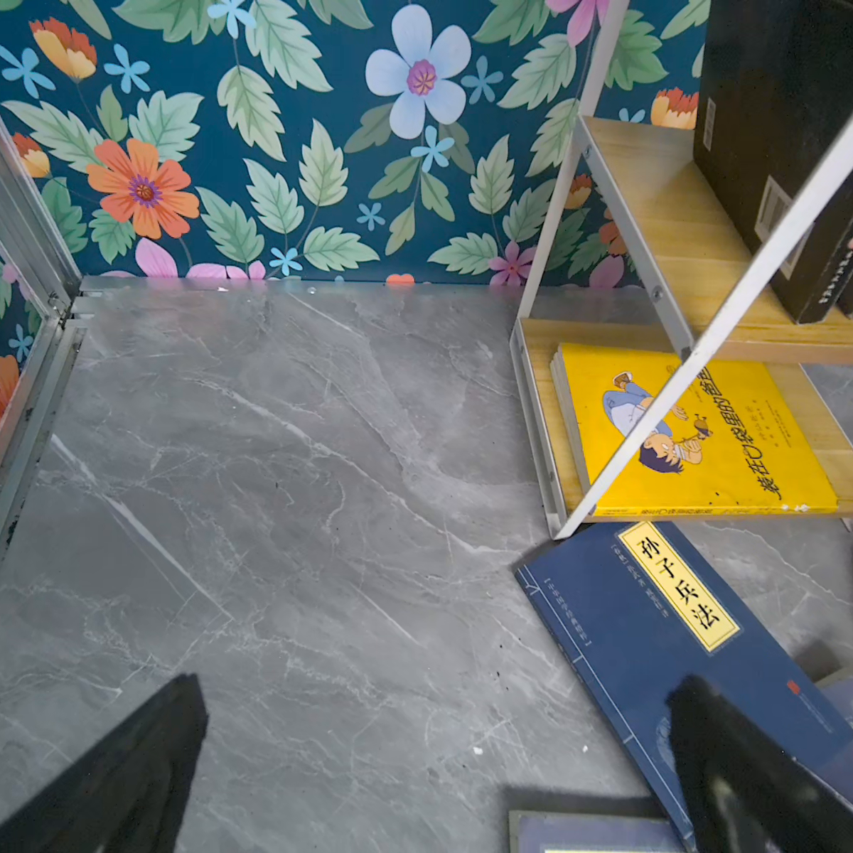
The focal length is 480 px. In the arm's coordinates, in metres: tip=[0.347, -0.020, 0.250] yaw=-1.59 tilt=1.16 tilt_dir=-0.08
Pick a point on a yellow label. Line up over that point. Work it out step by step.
Yellow label: at (687, 593)
Spot straight below the gripper: (390, 794)
Error right in the image ≈ 0.210 m
Error up in the image ≈ 0.112 m
Image right, in the arm's axes = (cos(yaw), sin(yaw)) = (cos(-1.59), sin(-1.59)) = (-0.019, -1.000)
Image up, in the arm's axes = (-sin(yaw), cos(yaw)) = (1.000, -0.019)
Move = error right · image right + error up · image up = 0.210 · (-0.019, -1.000) + 0.112 · (1.000, -0.019) = (0.108, -0.212) m
New position = tip + move = (0.347, -0.020) + (0.108, -0.212) = (0.455, -0.232) m
Length of the move = √(0.108² + (-0.212)²) = 0.238 m
Lined up before moving (within 0.02 m)? 0.238 ≥ 0.02, so no
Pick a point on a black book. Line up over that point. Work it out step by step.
Black book: at (796, 57)
Spot straight below the gripper: (390, 794)
Error right in the image ≈ 0.137 m
Error up in the image ≈ 0.211 m
Image right, in the arm's axes = (cos(yaw), sin(yaw)) = (cos(-1.59), sin(-1.59)) = (-0.019, -1.000)
Image up, in the arm's axes = (-sin(yaw), cos(yaw)) = (1.000, -0.019)
Move = error right · image right + error up · image up = 0.137 · (-0.019, -1.000) + 0.211 · (1.000, -0.019) = (0.208, -0.141) m
New position = tip + move = (0.347, -0.020) + (0.208, -0.141) = (0.555, -0.161) m
Length of the move = √(0.208² + (-0.141)²) = 0.251 m
Lined up before moving (within 0.02 m)? 0.251 ≥ 0.02, so no
